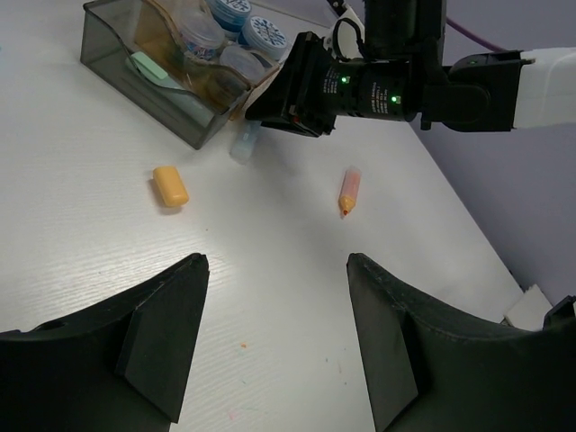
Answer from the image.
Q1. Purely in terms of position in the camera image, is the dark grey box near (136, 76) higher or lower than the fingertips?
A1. The dark grey box near (136, 76) is higher in the camera image.

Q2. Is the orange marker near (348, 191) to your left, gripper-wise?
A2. no

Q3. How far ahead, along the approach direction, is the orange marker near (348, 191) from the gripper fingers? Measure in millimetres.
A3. Approximately 263 mm.

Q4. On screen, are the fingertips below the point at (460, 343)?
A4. No.

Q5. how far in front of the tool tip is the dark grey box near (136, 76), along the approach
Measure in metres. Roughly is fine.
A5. 0.26 m in the pointing direction.

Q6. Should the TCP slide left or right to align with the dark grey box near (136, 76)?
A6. Hmm, left.

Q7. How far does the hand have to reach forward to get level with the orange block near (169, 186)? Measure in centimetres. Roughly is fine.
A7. That'd be 15 cm.

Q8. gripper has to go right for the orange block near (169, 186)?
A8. no

